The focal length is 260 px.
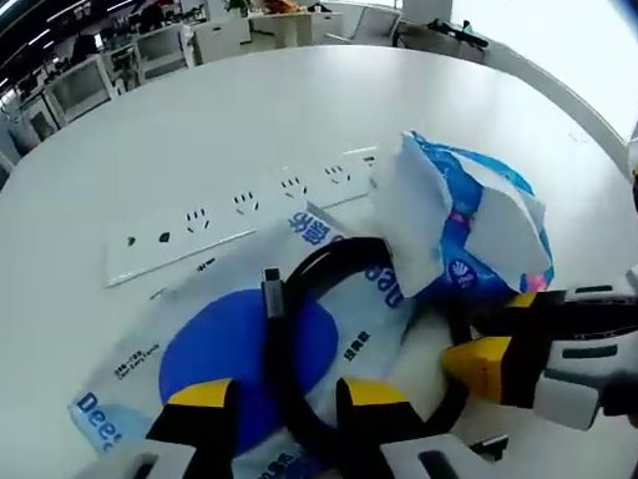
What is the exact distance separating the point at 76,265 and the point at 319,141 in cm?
36.0

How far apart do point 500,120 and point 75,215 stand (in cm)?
90.5

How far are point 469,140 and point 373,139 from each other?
0.202 meters

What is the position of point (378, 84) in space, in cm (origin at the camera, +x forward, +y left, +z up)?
(53.4, -14.6, 36.5)

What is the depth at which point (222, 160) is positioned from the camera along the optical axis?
32.4 centimetres

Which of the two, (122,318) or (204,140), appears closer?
(122,318)

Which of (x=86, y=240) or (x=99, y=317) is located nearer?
(x=99, y=317)

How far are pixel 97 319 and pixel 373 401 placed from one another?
10.02 inches

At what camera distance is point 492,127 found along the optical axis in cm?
46.6

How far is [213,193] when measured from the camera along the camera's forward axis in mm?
281

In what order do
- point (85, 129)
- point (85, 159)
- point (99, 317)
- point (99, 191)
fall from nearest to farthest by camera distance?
point (99, 317) → point (99, 191) → point (85, 159) → point (85, 129)

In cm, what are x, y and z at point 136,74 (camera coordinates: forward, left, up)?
(161.4, 159.1, 155.9)

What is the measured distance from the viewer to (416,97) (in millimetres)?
503

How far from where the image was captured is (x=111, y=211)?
0.268 meters

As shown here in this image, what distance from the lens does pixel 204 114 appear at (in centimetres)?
42.1

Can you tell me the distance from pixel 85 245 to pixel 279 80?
0.517 metres

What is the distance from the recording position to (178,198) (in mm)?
278

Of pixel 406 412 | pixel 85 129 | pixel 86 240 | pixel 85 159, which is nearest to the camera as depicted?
pixel 406 412

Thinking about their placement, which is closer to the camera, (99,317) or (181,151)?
(99,317)

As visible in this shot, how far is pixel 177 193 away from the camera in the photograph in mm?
283

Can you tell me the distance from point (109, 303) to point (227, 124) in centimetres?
32.6

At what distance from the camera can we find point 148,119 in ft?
1.430

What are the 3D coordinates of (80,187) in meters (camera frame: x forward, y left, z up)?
(0.306, 0.401, 0.099)
